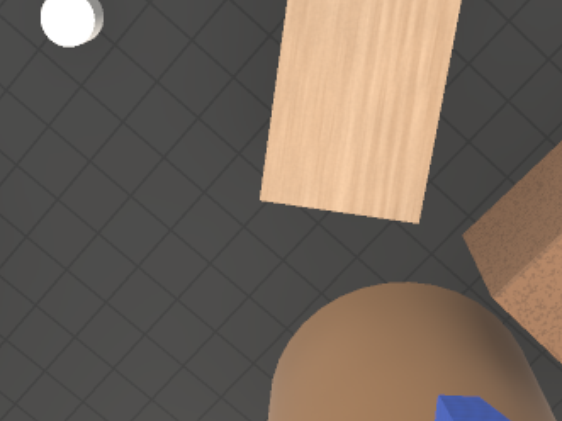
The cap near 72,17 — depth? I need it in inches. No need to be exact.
11

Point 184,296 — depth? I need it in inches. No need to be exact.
12

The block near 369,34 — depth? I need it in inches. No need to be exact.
9

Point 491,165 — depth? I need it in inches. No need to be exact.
12

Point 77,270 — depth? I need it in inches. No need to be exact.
12

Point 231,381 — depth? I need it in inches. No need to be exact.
13

